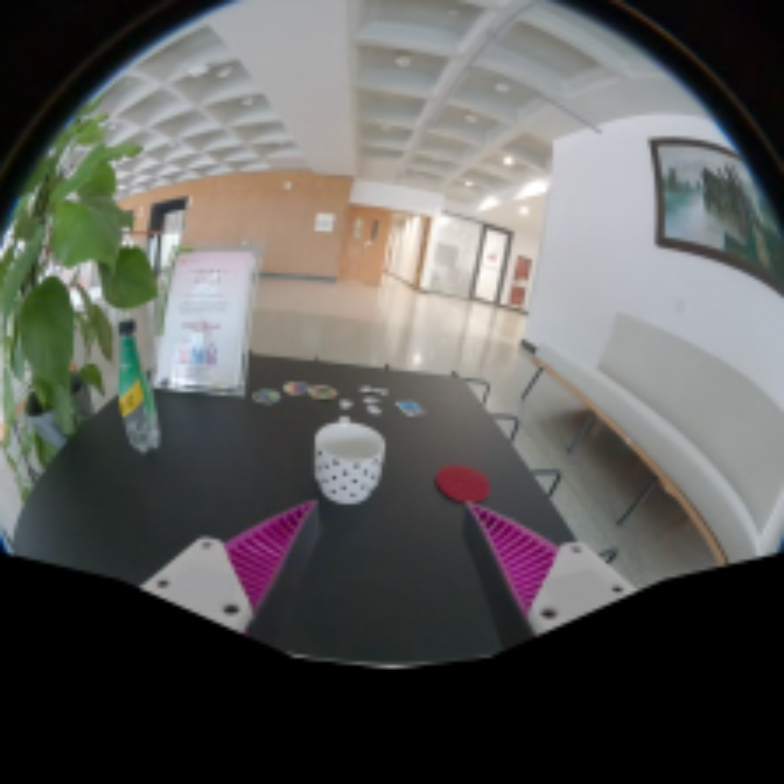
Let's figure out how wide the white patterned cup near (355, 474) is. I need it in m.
Best guess: 0.081 m.
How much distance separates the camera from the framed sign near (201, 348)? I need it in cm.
Roughly 56.0 cm from the viewpoint.
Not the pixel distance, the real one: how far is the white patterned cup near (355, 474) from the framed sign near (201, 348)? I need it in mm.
The distance is about 460 mm.
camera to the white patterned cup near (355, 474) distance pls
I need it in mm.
Estimated at 357 mm.
